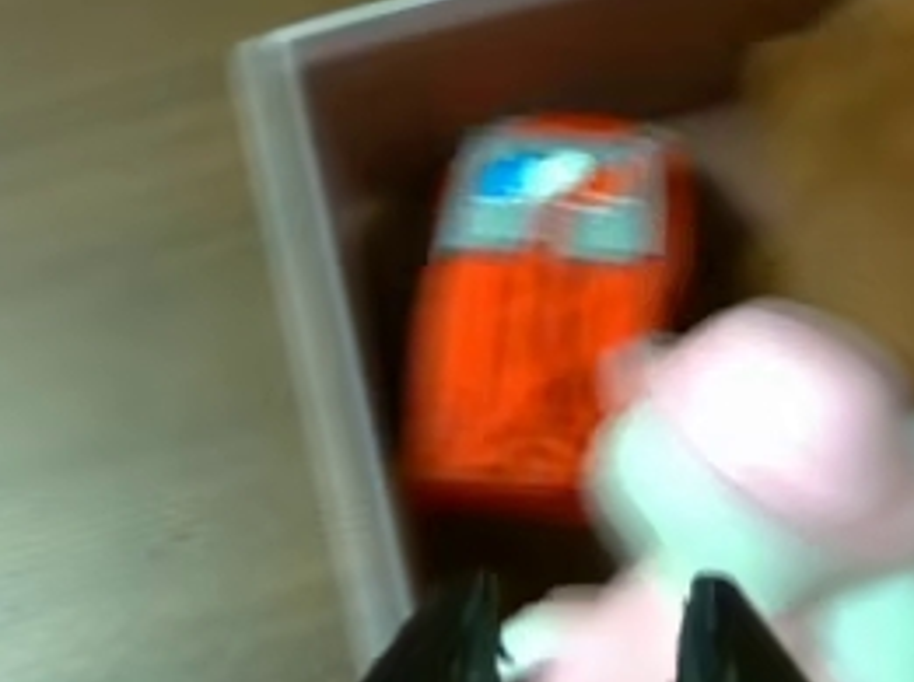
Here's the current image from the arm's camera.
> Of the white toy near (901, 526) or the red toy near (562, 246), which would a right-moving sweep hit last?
the white toy
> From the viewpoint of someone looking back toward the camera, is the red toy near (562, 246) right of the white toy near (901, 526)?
yes
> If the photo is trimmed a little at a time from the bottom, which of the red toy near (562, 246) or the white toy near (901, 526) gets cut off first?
the white toy
